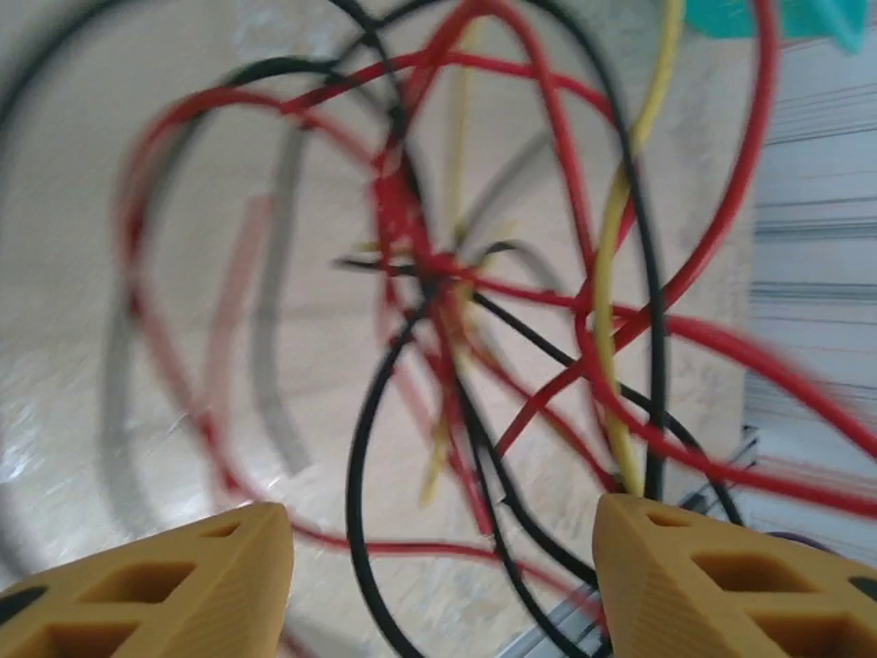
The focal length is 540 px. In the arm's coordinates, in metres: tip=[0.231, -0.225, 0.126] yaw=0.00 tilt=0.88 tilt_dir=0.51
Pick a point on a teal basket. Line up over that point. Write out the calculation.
Teal basket: at (722, 19)
Spot straight below the gripper: (183, 415)
Offset right in the picture ≈ 0.374 m
Offset up in the picture ≈ 0.241 m
Picture right, in the arm's axes = (cos(yaw), sin(yaw)) = (cos(0.00), sin(0.00)) = (1.000, 0.000)
Picture up, in the arm's axes = (-sin(yaw), cos(yaw)) = (0.000, 1.000)
Move = offset right · picture right + offset up · picture up = 0.374 · (1.000, 0.000) + 0.241 · (0.000, 1.000) = (0.374, 0.241) m
New position = tip + move = (0.231, -0.225) + (0.374, 0.241) = (0.605, 0.016) m
Distance to move = √(0.374² + 0.241²) = 0.445 m
Lined up already (within 0.02 m)? 0.445 ≥ 0.02, so no
